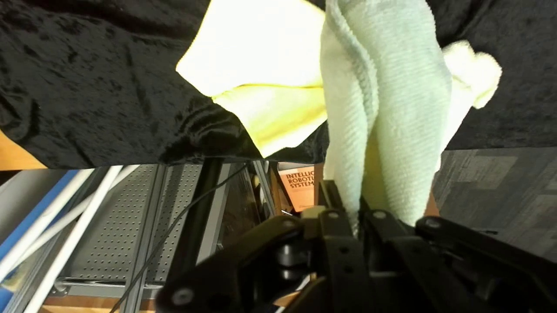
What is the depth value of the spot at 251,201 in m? 1.878 m.
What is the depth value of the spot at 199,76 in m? 0.396 m.
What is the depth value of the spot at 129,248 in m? 1.116 m.
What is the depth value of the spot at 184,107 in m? 0.459 m.
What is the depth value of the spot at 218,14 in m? 0.345 m.
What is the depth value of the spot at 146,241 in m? 1.029 m.
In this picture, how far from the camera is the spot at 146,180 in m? 1.352 m.
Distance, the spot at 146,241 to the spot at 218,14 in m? 0.882 m.
